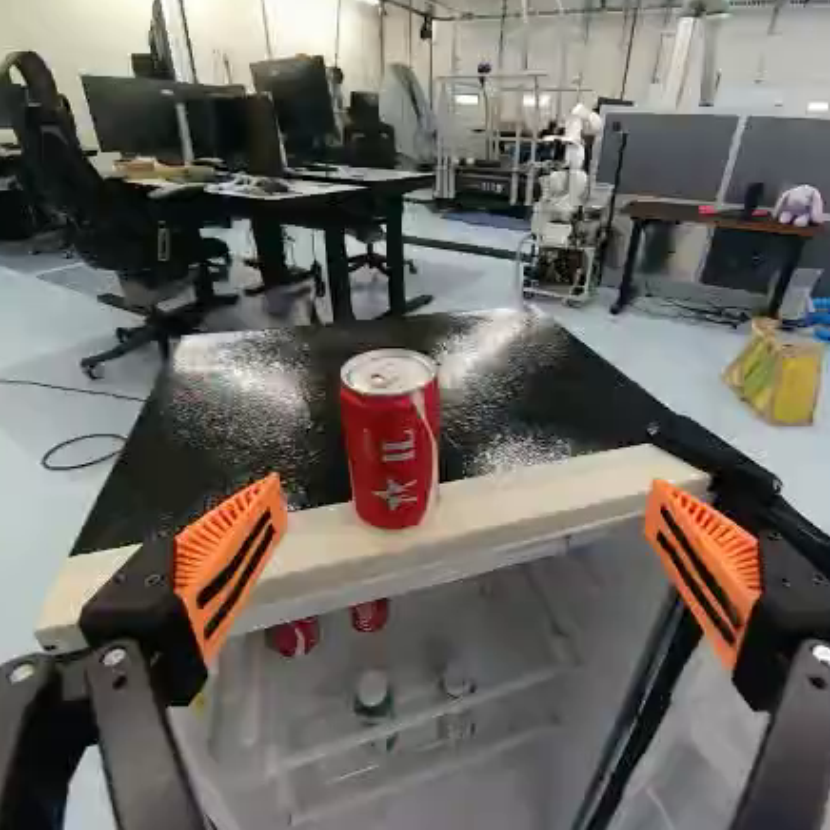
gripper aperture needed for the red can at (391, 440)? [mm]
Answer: Approx. 54 mm
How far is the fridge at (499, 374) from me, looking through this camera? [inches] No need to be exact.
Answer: Approx. 19 in
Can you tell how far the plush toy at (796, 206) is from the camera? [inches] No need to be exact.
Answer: Approx. 101 in
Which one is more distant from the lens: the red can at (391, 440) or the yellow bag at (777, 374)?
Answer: The yellow bag
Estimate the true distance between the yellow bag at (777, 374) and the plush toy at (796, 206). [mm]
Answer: Approx. 1323 mm
